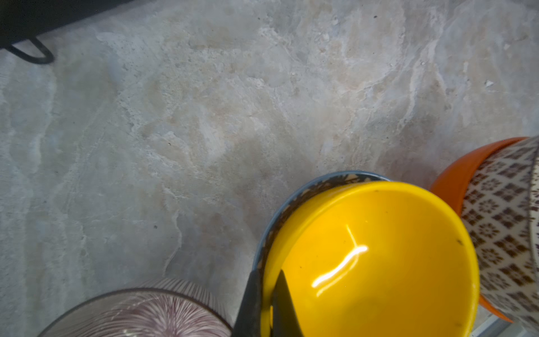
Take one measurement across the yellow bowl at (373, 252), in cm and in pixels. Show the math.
Physical size ≈ 10.5 cm
Edges: (267, 259), (476, 259)
Size in pixels = 476 - 267 = 209 px
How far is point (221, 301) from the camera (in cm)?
15.3
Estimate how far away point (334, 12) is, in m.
0.17
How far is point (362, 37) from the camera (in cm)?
17.2
